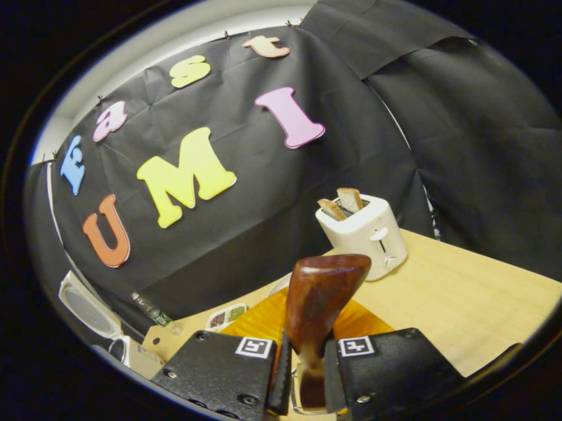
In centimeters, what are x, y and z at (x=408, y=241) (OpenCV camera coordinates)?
(30.5, 8.4, 37.3)

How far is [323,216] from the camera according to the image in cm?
43.6

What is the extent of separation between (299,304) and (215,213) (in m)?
0.627

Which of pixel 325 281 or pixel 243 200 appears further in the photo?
pixel 243 200

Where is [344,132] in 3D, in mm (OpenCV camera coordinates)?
(248, -363, 675)

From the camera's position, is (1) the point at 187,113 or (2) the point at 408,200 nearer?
(1) the point at 187,113

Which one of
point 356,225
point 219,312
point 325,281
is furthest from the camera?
point 219,312

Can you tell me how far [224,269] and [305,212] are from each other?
1.261 ft

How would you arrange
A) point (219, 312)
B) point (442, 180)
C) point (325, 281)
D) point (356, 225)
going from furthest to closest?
point (442, 180), point (219, 312), point (356, 225), point (325, 281)

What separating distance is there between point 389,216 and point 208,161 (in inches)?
24.33

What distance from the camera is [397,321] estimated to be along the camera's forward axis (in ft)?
0.683

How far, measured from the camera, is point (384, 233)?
11.58 inches

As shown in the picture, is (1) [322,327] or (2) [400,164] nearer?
(1) [322,327]

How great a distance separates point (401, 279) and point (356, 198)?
0.214m

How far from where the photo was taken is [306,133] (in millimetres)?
656

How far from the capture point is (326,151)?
677 mm

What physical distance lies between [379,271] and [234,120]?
0.737m

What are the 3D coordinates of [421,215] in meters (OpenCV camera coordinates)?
(0.677, 0.024, 0.735)

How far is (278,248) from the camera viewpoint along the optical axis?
669 millimetres

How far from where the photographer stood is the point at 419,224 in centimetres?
73.9

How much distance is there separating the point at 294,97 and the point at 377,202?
0.622 metres

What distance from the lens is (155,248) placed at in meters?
0.596

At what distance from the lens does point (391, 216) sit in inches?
12.06
